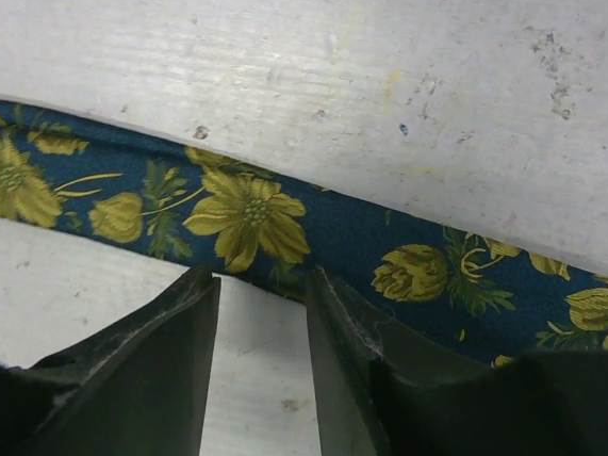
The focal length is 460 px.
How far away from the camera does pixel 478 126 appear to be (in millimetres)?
159

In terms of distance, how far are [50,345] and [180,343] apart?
0.12 metres

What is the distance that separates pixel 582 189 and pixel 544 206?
0.01 meters

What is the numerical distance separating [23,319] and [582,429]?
0.20 m

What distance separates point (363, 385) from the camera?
0.229ft

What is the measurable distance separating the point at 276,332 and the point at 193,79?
0.10 m

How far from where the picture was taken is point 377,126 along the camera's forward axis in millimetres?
161

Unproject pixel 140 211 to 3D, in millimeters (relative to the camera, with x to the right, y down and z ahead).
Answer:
(-59, -6, 162)

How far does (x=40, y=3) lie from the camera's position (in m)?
0.16

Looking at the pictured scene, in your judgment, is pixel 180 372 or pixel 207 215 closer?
pixel 180 372

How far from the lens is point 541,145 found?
0.521ft

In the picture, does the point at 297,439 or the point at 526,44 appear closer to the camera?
the point at 526,44

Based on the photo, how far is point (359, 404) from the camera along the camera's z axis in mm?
71

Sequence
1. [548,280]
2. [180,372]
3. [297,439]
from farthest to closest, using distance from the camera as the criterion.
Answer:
1. [297,439]
2. [548,280]
3. [180,372]

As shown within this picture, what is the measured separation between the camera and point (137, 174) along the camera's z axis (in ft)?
0.52

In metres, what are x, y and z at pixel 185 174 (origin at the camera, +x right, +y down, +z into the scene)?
(-0.042, -0.019, 0.160)

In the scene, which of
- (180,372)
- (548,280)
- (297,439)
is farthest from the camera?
(297,439)

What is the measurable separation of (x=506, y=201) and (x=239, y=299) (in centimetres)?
10.1

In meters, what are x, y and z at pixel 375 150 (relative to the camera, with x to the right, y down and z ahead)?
(0.024, -0.027, 0.162)

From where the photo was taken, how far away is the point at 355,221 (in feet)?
0.52

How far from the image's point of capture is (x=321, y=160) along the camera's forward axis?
16.4 cm

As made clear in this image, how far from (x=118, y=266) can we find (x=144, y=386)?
0.12 m
